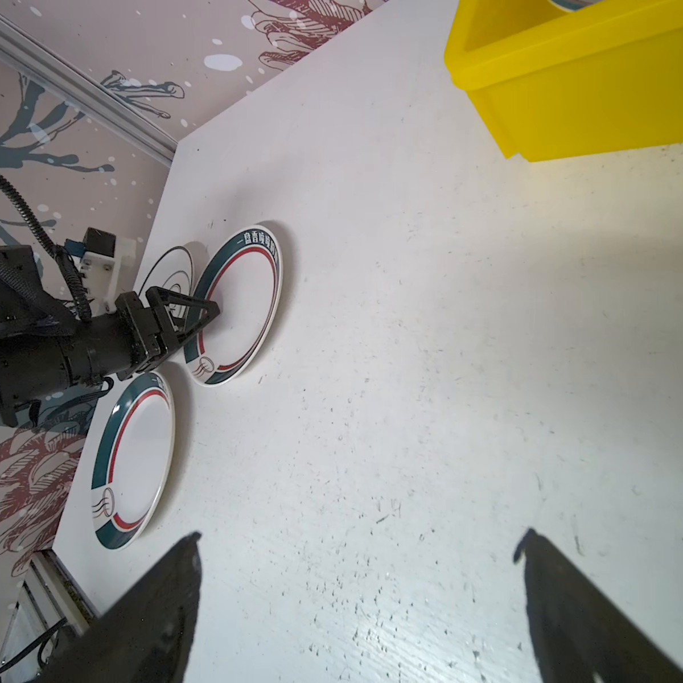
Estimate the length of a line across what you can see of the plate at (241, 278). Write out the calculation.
Real size ≈ 17.8 cm
Edges: (214, 385), (254, 225)
Size in the image = sqrt((254 - 214)^2 + (385 - 225)^2) = 165 px
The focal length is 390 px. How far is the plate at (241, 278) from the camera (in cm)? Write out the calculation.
Distance = focal length * real size / size in the image = 390 * 17.8 / 165 = 42.1 cm
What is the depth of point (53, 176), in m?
0.66
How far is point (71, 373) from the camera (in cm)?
35.0
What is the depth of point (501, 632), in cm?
20.6
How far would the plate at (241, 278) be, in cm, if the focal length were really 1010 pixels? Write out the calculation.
Distance = focal length * real size / size in the image = 1010 * 17.8 / 165 = 109.0 cm
